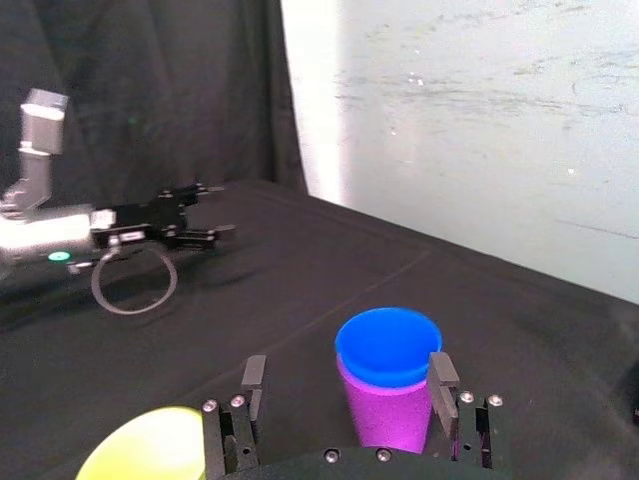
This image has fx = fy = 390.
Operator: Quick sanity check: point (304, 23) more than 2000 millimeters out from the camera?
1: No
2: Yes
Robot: 1
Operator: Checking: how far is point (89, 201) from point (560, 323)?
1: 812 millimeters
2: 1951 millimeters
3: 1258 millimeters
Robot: 1
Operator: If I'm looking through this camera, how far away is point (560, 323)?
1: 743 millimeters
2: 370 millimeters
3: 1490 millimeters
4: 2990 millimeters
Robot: 2
